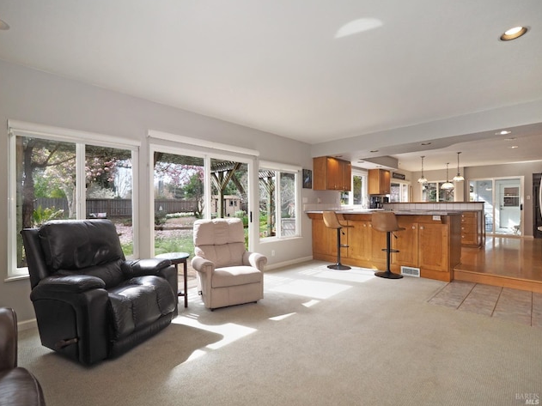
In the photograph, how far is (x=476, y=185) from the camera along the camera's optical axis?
10.1m

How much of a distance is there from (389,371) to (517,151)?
7.73 meters

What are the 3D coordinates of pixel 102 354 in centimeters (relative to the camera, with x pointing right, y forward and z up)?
(-127, 222, -114)

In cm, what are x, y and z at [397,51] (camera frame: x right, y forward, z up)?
(111, 260, 134)

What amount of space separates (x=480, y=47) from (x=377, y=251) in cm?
357

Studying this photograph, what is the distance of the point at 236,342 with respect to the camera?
2541 millimetres

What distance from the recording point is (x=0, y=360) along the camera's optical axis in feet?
4.56

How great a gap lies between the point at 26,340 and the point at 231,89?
3.19m

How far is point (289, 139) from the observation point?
594 cm

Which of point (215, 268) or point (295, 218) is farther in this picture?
point (295, 218)

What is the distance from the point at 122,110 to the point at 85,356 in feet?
8.76

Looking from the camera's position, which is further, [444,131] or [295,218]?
[295,218]

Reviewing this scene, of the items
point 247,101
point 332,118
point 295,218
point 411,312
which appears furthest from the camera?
point 295,218

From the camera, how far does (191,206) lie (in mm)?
4357

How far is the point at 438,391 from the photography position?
6.14 ft

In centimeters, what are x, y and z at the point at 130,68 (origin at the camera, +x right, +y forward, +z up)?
(-139, 291, 133)

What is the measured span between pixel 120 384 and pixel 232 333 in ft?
3.28

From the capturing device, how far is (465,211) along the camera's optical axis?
730 centimetres

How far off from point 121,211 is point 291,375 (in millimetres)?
2729

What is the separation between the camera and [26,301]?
113 inches

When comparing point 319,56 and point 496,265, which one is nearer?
point 319,56

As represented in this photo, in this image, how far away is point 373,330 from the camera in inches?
109

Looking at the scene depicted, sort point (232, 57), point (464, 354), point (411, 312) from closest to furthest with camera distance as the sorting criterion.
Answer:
point (464, 354), point (232, 57), point (411, 312)
